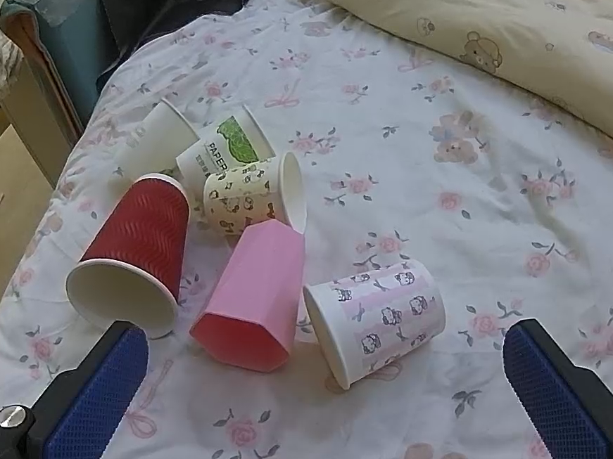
Operator: If the robot visits the red cup seen at (129, 271) first and then the pink cup seen at (246, 325), which way does it travel between them, right or left?
[A] right
[B] left
Robot: [A] right
Operator: Hauling the red cup seen at (129, 271) over to the white cup seen at (368, 318), which side of the red cup seen at (129, 271) is the trailing side, right or left?
[A] left
[B] right
Robot: [A] left
Operator: To have a horizontal scan of the image reach the pink cup seen at (246, 325) before the white cup seen at (368, 318), should it begin at the right or left edge?
[A] right
[B] left
Robot: [B] left
